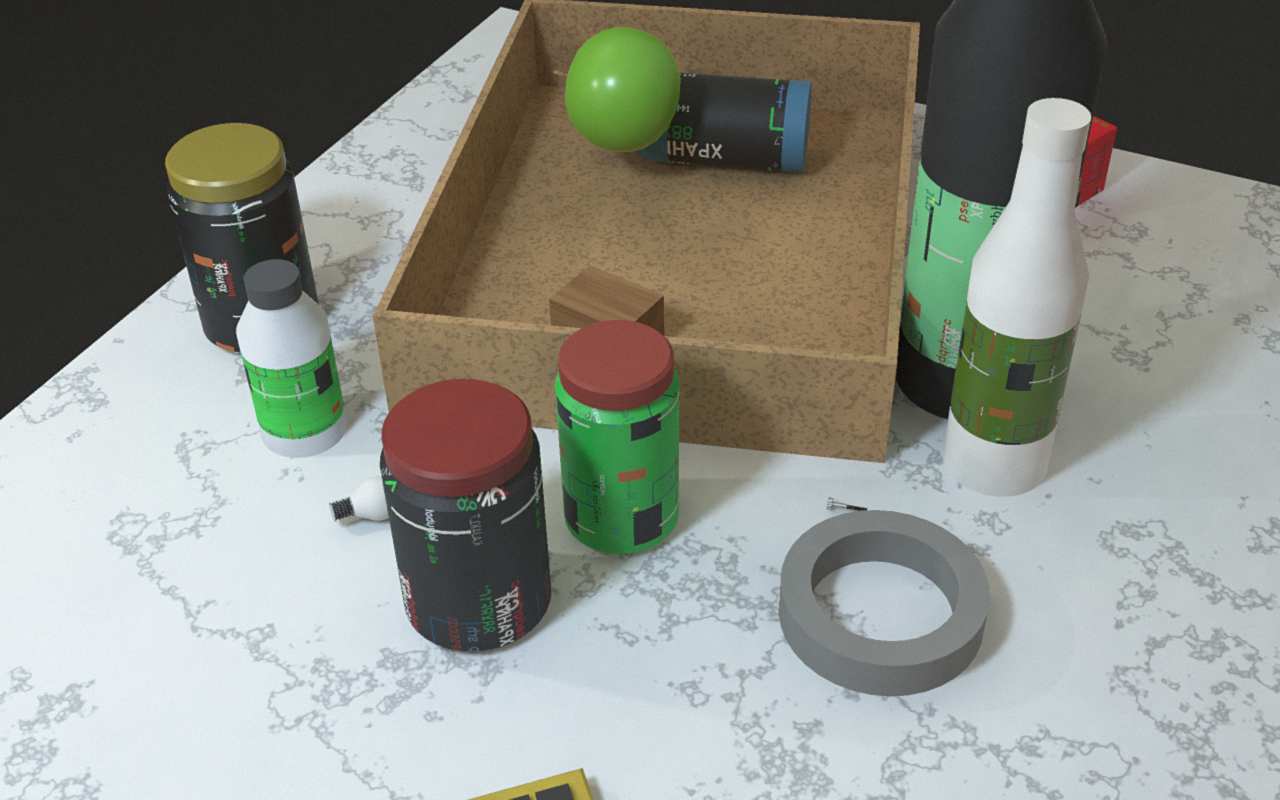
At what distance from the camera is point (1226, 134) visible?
253.9cm

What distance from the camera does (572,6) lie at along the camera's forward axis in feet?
3.864

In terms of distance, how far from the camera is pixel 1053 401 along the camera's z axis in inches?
33.00

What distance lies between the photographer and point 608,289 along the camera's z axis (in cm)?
95.7

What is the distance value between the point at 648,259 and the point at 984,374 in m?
0.296

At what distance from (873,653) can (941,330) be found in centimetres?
21.6

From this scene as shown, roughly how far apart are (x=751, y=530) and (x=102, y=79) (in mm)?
2229

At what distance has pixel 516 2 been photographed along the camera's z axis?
2933 mm

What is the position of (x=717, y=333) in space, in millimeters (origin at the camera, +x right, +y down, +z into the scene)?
(50, -43, 988)

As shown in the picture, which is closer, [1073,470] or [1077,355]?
[1073,470]

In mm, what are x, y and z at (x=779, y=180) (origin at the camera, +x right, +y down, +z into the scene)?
(101, -159, 1120)

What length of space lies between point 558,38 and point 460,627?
57.7 cm

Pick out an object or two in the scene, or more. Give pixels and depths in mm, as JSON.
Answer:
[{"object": "bottle", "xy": [1022, 315], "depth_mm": 792}]

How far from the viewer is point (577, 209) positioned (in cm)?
109.6

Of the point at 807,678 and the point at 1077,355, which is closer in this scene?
the point at 807,678

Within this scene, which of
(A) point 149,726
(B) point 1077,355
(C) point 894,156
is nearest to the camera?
(A) point 149,726

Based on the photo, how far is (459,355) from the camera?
89.9cm

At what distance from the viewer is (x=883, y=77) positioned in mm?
1173
